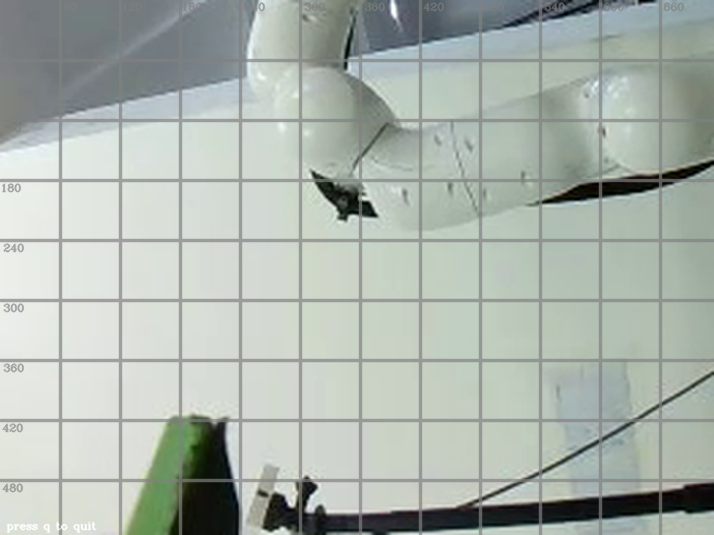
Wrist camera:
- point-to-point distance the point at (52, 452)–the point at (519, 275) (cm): 141
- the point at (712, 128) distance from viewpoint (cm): 92
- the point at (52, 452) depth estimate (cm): 264
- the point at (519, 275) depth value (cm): 215
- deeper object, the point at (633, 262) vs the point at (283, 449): point at (283, 449)
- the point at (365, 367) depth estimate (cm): 232
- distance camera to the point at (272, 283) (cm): 228
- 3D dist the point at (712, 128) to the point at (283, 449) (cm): 176
